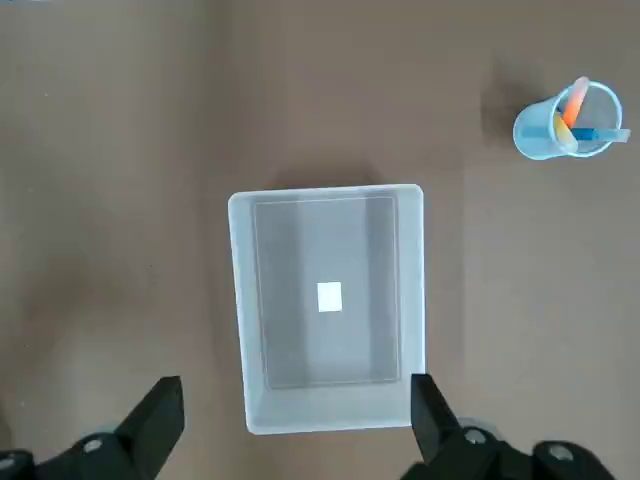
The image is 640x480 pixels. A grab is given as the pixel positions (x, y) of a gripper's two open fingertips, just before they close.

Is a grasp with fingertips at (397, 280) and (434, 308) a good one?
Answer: Yes

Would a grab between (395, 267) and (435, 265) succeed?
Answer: Yes

